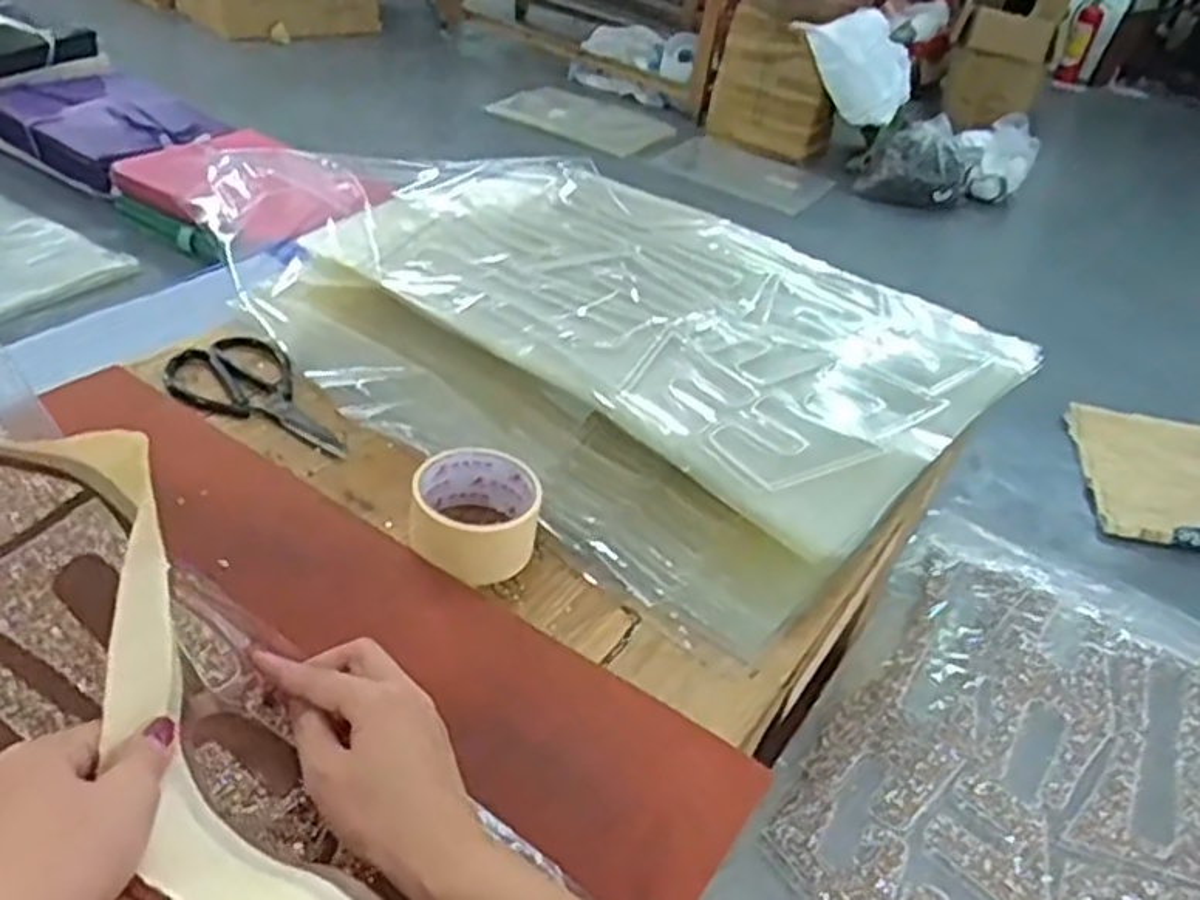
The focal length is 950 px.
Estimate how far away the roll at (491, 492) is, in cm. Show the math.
Endpoints: (474, 447), (474, 587)
Real span: about 9.8 cm
Apparent span = 587 - 447 = 140 px
Depth = focal length * real span / apparent span = 950 * 9.8 / 140 = 66.5 cm
